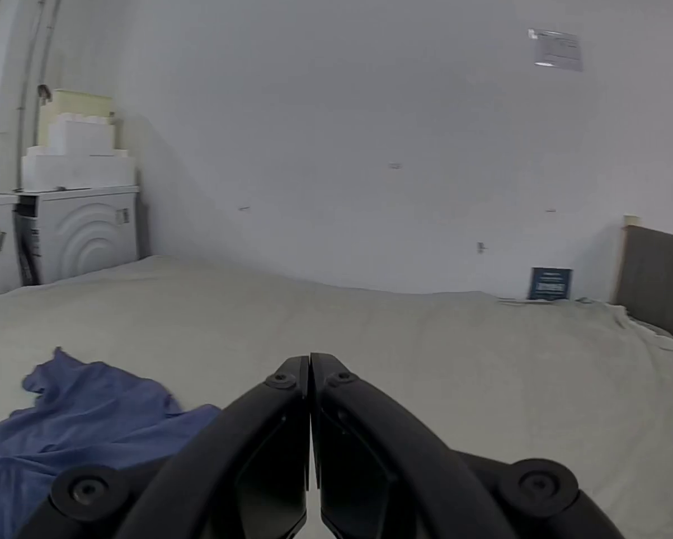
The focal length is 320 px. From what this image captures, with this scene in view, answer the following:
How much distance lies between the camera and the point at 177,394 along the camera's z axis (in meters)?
0.52

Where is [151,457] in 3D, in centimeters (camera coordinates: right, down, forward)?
(-26.1, 28.8, 36.8)

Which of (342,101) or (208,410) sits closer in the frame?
(208,410)

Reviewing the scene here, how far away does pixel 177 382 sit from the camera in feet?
1.81

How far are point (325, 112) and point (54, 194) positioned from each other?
116.5cm

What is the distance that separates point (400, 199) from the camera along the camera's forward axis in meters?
1.16

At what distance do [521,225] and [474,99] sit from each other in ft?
1.63

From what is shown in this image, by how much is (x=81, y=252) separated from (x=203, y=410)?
43.21 inches

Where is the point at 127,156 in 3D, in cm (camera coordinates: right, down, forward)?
(-106.8, -54.5, 131.1)

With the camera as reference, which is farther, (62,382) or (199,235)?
(199,235)

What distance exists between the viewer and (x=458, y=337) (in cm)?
79.8

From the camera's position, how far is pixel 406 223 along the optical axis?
1174 mm

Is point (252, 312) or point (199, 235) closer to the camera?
point (252, 312)

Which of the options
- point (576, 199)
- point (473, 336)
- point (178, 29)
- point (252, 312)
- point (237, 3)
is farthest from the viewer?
point (178, 29)

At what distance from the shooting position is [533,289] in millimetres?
1101

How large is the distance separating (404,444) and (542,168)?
4.109 feet

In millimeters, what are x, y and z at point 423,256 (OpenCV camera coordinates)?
(332, -43, 1185)

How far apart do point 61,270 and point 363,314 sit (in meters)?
1.21

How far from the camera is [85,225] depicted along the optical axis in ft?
3.56

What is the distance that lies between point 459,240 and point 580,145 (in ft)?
2.04

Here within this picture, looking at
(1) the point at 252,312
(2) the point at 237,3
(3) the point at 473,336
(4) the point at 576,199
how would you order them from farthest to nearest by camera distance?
(2) the point at 237,3
(4) the point at 576,199
(1) the point at 252,312
(3) the point at 473,336

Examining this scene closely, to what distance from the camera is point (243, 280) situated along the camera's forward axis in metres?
1.18

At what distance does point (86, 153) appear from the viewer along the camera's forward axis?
3.466 feet
